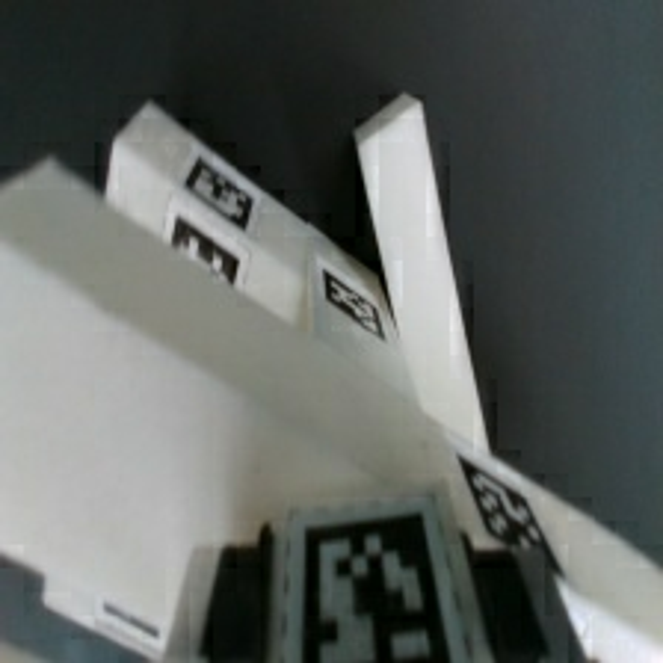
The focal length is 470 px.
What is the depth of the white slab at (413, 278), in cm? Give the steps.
Physical span ≈ 2.0 cm
Edge pixels: (390, 283), (451, 271)
Apparent span = sqrt((451 - 390)^2 + (283 - 271)^2) = 62 px
Distance from the camera = focal length * physical span / apparent span = 470 * 2.0 / 62 = 15.2 cm
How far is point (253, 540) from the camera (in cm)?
8.7
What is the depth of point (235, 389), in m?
0.08
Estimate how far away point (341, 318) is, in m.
0.14
